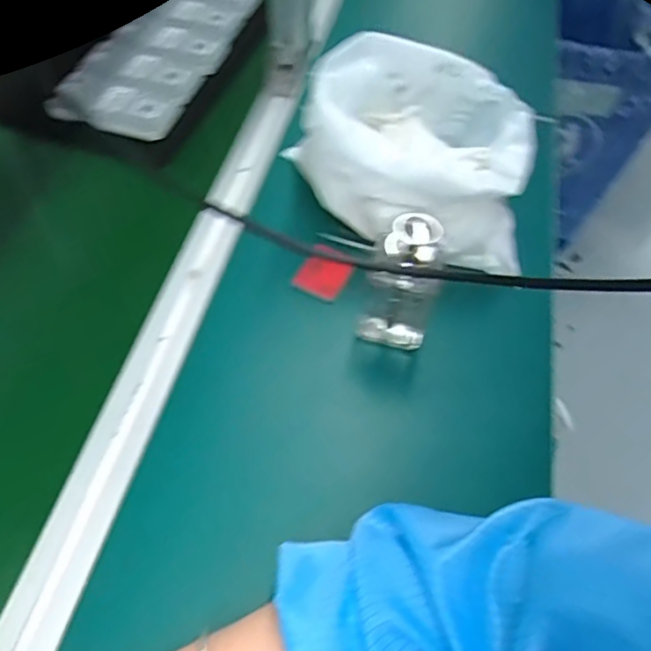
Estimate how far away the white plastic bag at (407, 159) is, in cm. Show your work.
Endpoints: (302, 110), (529, 179)
Real size ≈ 20.8 cm
Apparent size = √((529 − 302)² + (179 − 110)²) = 237 px
Focal length ≈ 570 px
Distance from the camera = focal length × real size ÷ apparent size = 570 × 20.8 ÷ 237 = 50.0 cm
